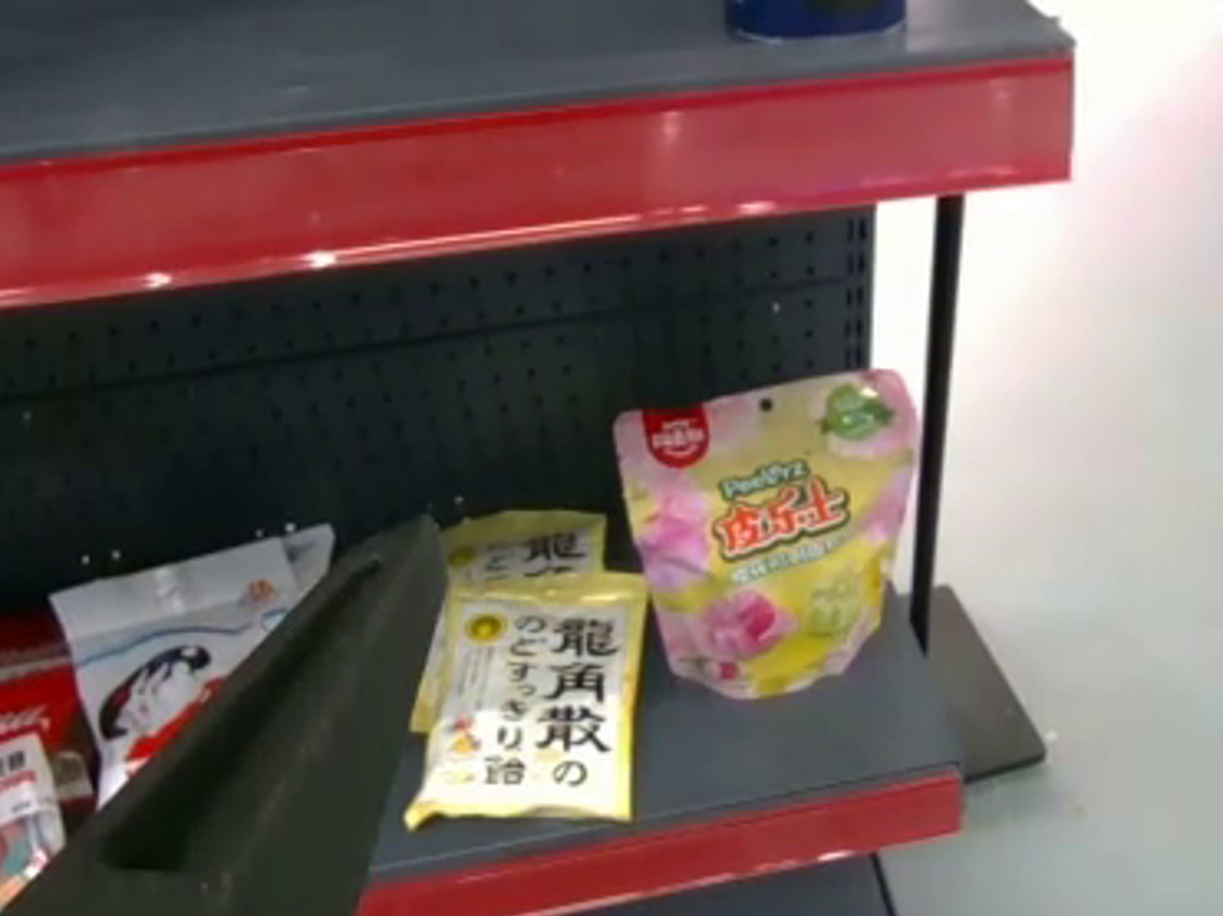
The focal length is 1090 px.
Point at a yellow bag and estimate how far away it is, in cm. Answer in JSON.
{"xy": [529, 756], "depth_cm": 64.7}
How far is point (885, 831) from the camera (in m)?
0.668
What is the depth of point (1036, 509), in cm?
157.6
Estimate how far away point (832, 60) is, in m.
0.353
